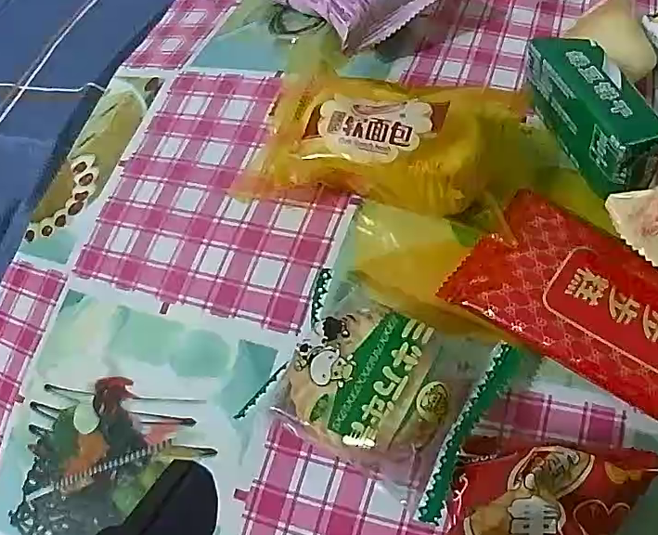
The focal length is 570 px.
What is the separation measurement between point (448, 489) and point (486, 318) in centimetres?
6.2

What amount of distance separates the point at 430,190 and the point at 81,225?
0.178 m

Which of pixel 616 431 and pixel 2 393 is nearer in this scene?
pixel 616 431

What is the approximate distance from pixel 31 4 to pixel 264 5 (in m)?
0.267

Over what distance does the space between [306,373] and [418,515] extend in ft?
0.193

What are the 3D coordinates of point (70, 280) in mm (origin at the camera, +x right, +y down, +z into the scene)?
(-126, 5, 255)

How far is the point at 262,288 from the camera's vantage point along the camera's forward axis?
229mm

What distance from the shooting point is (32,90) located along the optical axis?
34.7 centimetres

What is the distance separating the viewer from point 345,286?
221 millimetres

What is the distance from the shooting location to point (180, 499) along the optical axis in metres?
0.091

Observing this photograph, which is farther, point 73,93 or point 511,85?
point 73,93

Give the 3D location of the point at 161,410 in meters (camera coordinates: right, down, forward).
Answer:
(-0.067, 0.054, 0.212)

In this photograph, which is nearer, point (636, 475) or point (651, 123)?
point (636, 475)

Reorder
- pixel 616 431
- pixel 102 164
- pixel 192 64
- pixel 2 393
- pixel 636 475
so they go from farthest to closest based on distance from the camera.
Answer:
pixel 192 64
pixel 102 164
pixel 2 393
pixel 616 431
pixel 636 475

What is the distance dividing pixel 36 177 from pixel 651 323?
316 millimetres

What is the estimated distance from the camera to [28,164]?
0.306 metres

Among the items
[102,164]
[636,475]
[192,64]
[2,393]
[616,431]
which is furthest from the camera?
[192,64]

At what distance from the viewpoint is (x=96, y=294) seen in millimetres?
247

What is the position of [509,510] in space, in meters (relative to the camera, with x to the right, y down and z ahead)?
(0.045, 0.063, 0.133)

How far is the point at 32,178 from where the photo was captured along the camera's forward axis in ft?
0.980

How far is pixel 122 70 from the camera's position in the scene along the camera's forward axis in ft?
1.073

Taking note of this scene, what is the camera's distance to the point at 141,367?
22.4 cm

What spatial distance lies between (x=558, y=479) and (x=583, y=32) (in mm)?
194
